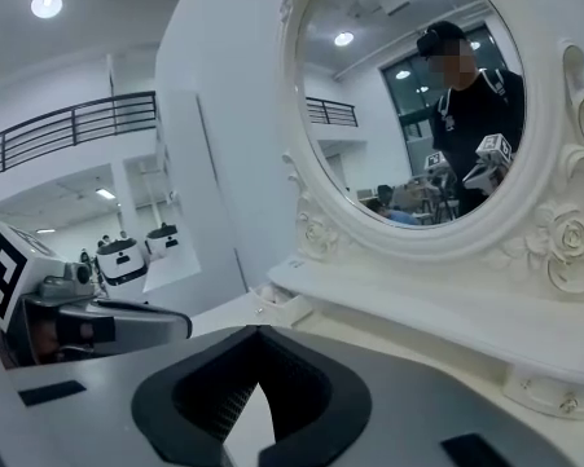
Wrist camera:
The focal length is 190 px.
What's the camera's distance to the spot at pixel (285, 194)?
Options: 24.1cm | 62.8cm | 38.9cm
62.8cm
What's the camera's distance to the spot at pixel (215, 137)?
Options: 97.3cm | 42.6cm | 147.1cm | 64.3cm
97.3cm
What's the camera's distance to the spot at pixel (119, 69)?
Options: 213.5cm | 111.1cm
213.5cm
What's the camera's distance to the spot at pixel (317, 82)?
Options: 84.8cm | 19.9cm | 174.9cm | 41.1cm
41.1cm
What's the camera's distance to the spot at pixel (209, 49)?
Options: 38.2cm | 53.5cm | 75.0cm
75.0cm
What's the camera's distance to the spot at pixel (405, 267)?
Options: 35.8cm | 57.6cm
35.8cm
